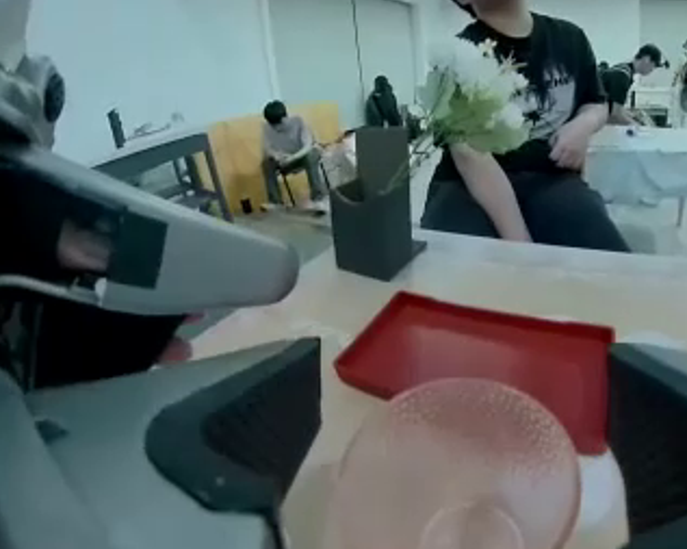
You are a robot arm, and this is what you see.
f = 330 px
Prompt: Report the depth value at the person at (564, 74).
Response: 0.529 meters

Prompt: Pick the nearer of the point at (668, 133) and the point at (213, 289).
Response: the point at (213, 289)

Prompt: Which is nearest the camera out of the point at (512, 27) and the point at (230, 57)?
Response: the point at (512, 27)

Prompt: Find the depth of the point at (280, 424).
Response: 0.083 meters

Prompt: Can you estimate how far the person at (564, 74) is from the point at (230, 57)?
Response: 3.112 meters

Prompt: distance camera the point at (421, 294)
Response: 0.334 meters

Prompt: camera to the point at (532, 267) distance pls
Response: 0.314 meters

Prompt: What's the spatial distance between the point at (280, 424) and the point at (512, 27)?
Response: 0.810 meters

